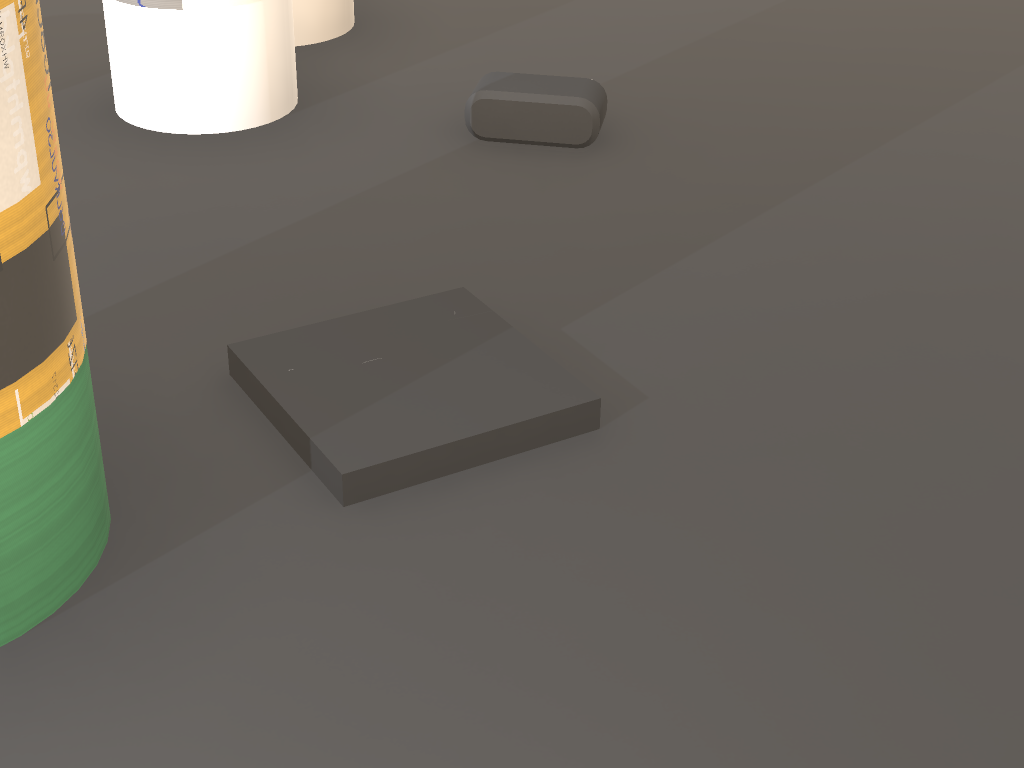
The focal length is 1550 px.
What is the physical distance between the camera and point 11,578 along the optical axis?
0.270 metres

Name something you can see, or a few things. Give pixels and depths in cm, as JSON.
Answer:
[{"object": "charger", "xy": [536, 109], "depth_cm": 47.9}]

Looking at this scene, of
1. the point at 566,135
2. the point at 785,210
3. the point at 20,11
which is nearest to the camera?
the point at 20,11

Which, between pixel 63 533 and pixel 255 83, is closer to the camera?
pixel 63 533

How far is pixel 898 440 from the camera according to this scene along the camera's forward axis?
13.29 inches

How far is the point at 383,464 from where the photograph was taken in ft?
1.026

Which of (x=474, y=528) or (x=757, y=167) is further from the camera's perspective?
(x=757, y=167)

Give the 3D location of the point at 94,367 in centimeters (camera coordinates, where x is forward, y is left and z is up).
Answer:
(36.0, 9.7, 0.4)

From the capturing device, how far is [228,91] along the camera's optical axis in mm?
486

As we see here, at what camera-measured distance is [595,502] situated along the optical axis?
1.034ft

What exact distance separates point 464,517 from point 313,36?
31.0cm

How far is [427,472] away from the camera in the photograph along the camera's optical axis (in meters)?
0.320

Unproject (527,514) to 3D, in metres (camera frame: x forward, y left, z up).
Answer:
(0.311, -0.003, -0.026)

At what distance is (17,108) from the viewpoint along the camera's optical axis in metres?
0.245

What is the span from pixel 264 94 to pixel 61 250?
238mm

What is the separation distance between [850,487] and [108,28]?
292 mm

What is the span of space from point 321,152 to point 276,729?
258 mm

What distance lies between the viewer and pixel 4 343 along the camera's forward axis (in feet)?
0.830
